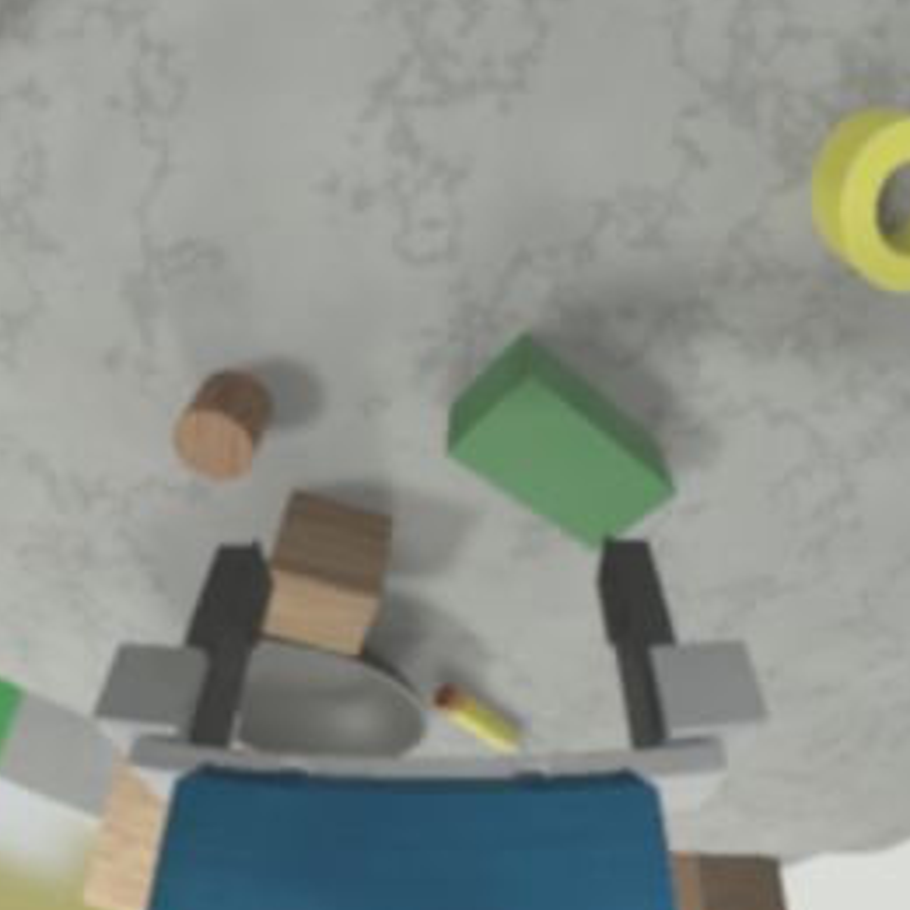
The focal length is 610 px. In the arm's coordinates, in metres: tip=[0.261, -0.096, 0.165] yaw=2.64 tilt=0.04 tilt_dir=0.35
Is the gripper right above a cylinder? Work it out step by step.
Cylinder: at (222, 425)
Going straight down, the gripper lands at: (449, 355)
Offset right in the picture ≈ -0.072 m
Offset up in the picture ≈ -0.008 m
Picture right, in the arm's axes = (cos(yaw), sin(yaw)) = (cos(2.64), sin(2.64)) = (-0.877, 0.481)
Picture up, in the arm's axes = (-sin(yaw), cos(yaw)) = (-0.481, -0.877)
Move = offset right × picture right + offset up × picture up = -0.072 × (-0.877, 0.481) + (-0.008) × (-0.481, -0.877) = (0.067, -0.028) m
Target = tip + move = (0.261, -0.096) + (0.067, -0.028) = (0.328, -0.124) m
Length of the move = √(0.067² + (-0.028)²) = 0.073 m
Lined up (within 0.02 m)? 0.073 ≥ 0.02, so no
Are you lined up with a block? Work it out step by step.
Block: at (558, 446)
Going straight down, the gripper lands at: (449, 355)
Offset right in the picture ≈ 0.035 m
Offset up in the picture ≈ -0.016 m
Picture right, in the arm's axes = (cos(yaw), sin(yaw)) = (cos(2.64), sin(2.64)) = (-0.877, 0.481)
Picture up, in the arm's axes = (-sin(yaw), cos(yaw)) = (-0.481, -0.877)
Move = offset right × picture right + offset up × picture up = 0.035 × (-0.877, 0.481) + (-0.016) × (-0.481, -0.877) = (-0.023, 0.031) m
Target = tip + move = (0.261, -0.096) + (-0.023, 0.031) = (0.238, -0.065) m
Length of the move = √((-0.023)² + 0.031²) = 0.039 m
Lined up (within 0.02 m)? 0.039 ≥ 0.02, so no
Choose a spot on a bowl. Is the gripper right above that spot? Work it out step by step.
Bowl: at (327, 701)
Going straight down, the gripper lands at: (449, 355)
Offset right in the picture ≈ -0.083 m
Offset up in the picture ≈ -0.225 m
Picture right, in the arm's axes = (cos(yaw), sin(yaw)) = (cos(2.64), sin(2.64)) = (-0.877, 0.481)
Picture up, in the arm's axes = (-sin(yaw), cos(yaw)) = (-0.481, -0.877)
Move = offset right × picture right + offset up × picture up = -0.083 × (-0.877, 0.481) + (-0.225) × (-0.481, -0.877) = (0.181, 0.157) m
Target = tip + move = (0.261, -0.096) + (0.181, 0.157) = (0.442, 0.061) m
Length of the move = √(0.181² + 0.157²) = 0.240 m
Lined up (within 0.02 m)? 0.240 ≥ 0.02, so no
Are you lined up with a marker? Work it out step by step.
Marker: at (477, 719)
Going straight down, the gripper lands at: (449, 355)
Offset right in the picture ≈ 0.008 m
Offset up in the picture ≈ -0.225 m
Picture right, in the arm's axes = (cos(yaw), sin(yaw)) = (cos(2.64), sin(2.64)) = (-0.877, 0.481)
Picture up, in the arm's axes = (-sin(yaw), cos(yaw)) = (-0.481, -0.877)
Move = offset right × picture right + offset up × picture up = 0.008 × (-0.877, 0.481) + (-0.225) × (-0.481, -0.877) = (0.101, 0.201) m
Target = tip + move = (0.261, -0.096) + (0.101, 0.201) = (0.362, 0.105) m
Length of the move = √(0.101² + 0.201²) = 0.225 m
Lined up (within 0.02 m)? 0.225 ≥ 0.02, so no
